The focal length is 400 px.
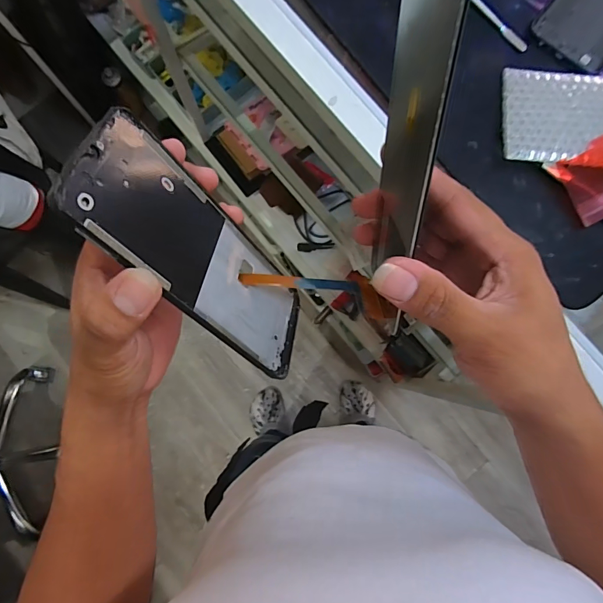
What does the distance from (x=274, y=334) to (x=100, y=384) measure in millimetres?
106

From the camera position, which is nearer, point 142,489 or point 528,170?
point 142,489

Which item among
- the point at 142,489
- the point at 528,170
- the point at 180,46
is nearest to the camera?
the point at 142,489

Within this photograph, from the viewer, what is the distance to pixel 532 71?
1.179 ft

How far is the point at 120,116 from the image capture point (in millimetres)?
195

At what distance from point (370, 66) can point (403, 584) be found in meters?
0.399

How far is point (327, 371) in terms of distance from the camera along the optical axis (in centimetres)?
136.0

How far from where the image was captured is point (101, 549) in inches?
10.65

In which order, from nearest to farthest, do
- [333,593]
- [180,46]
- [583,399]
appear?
1. [333,593]
2. [583,399]
3. [180,46]

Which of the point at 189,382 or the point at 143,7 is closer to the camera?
the point at 143,7

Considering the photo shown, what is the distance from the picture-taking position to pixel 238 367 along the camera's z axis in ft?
4.449

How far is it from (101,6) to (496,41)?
1242mm

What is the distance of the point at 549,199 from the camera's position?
350 mm

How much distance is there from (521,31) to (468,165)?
130 mm

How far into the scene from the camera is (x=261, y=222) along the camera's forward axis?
1.133 m

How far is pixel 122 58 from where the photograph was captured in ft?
3.926

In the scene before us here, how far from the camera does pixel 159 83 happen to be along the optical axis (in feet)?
3.750

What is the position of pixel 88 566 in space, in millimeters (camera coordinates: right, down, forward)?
(-152, 189, 268)

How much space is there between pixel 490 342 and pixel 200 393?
1268mm

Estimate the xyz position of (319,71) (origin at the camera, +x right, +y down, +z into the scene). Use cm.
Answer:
(1.6, -20.8, 38.2)

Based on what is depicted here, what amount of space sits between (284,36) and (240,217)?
9.29 inches

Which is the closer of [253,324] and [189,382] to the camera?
[253,324]

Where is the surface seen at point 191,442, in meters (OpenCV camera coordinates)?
(-0.382, 0.494, 1.339)
